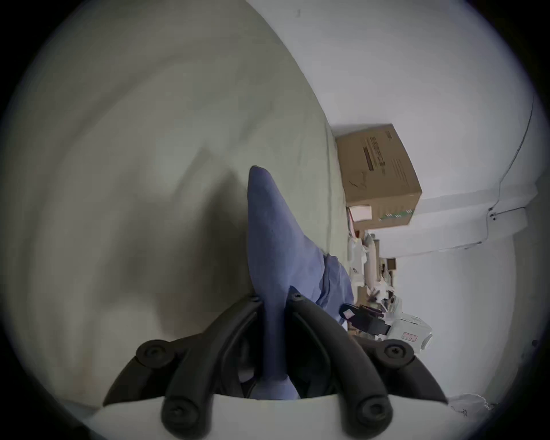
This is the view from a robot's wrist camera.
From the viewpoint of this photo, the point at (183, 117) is 4 inches away.
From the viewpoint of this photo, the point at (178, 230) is 4 inches away.
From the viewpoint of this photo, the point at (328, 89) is 30 inches away.
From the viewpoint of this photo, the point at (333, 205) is 21 inches away.
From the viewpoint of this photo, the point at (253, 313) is 3 inches away.
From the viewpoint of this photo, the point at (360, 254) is 35 inches away.
